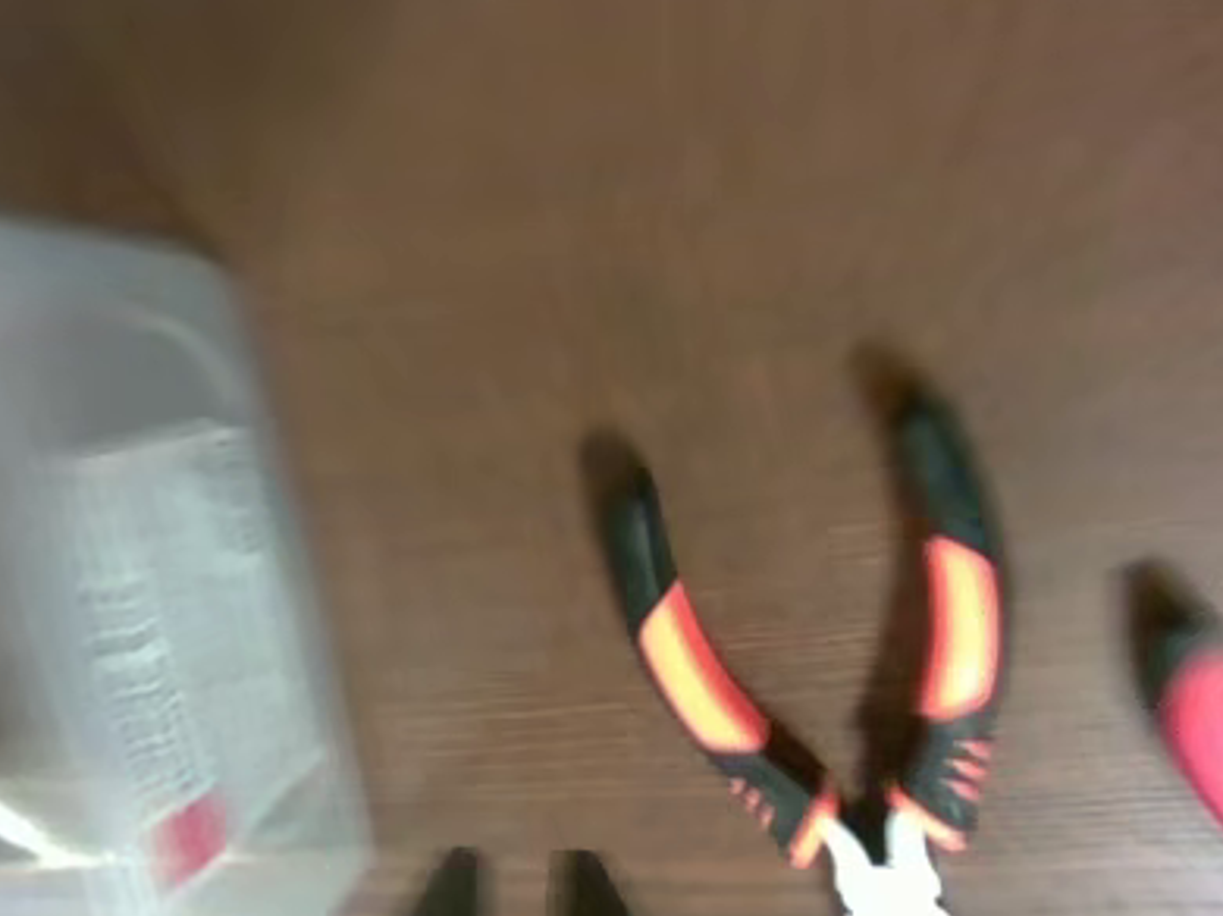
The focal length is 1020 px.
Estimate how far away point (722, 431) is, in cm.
21.9
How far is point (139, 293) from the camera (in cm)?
25.4
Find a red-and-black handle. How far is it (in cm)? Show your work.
Position in the image: (772, 770)
Endpoints: (607, 505), (817, 854)
Size in the image = sqrt((817 - 607)**2 + (854 - 505)**2) = 407 px
Physical size ~ 8.7 cm
Depth = focal length * physical size / size in the image = 1020 * 8.7 / 407 = 21.8 cm
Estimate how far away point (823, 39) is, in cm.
19.6
